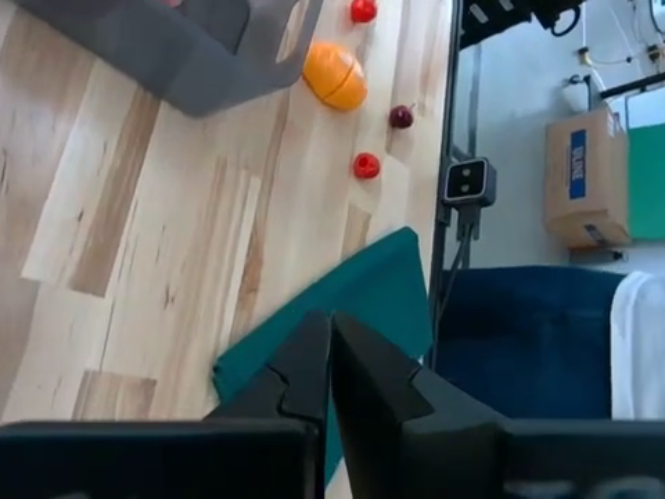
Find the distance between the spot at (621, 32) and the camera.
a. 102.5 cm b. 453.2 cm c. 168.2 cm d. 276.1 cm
b

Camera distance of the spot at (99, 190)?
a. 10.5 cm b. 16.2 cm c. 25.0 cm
c

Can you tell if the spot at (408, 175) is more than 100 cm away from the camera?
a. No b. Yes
a

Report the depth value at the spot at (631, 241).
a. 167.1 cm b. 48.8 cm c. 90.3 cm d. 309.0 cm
d

